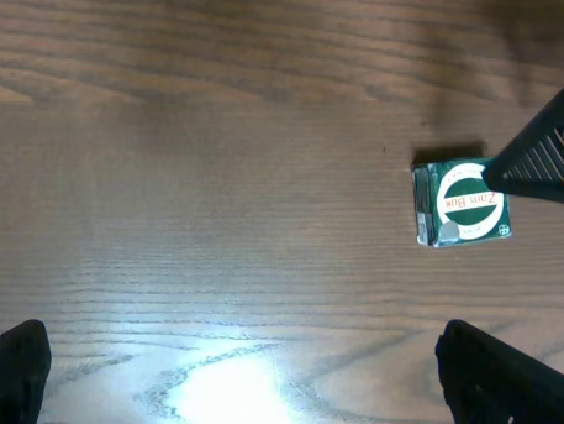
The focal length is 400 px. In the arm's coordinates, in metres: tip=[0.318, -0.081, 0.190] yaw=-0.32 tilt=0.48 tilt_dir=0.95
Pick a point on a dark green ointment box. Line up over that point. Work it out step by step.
Dark green ointment box: pixel (462, 209)
Going straight down, the gripper lands at: (197, 248)
Offset right in the picture: about 0.190 m
Offset up in the picture: about 0.030 m
Picture right, in the arm's axes = (cos(yaw), sin(yaw)) = (cos(-0.32), sin(-0.32)) = (0.949, -0.315)
Picture up, in the arm's axes = (-sin(yaw), cos(yaw)) = (0.315, 0.949)
Move = offset right * picture right + offset up * picture up = 0.190 * (0.949, -0.315) + 0.030 * (0.315, 0.949) = (0.190, -0.031) m
Goal = tip + move = (0.318, -0.081) + (0.190, -0.031) = (0.508, -0.112) m
Distance to move = sqrt(0.190^2 + (-0.031)^2) = 0.193 m
Lined up before moving (within 0.02 m)? 0.193 >= 0.02, so no
